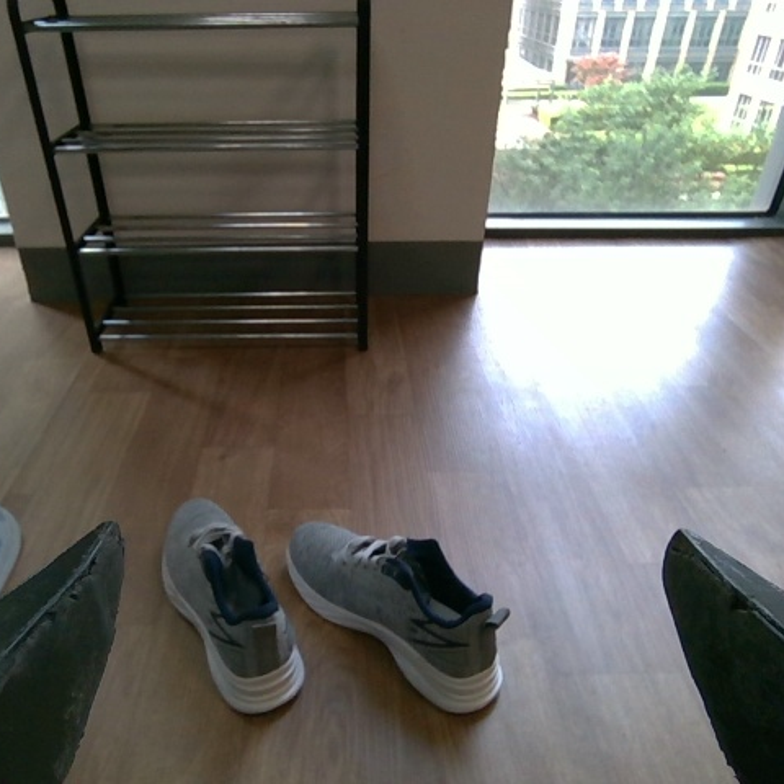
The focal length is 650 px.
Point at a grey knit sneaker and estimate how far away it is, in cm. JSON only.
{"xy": [216, 583], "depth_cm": 59.9}
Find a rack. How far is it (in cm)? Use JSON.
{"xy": [306, 314], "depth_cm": 134.2}
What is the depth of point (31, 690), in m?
0.07
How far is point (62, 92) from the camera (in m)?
1.16
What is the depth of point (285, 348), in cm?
121.8
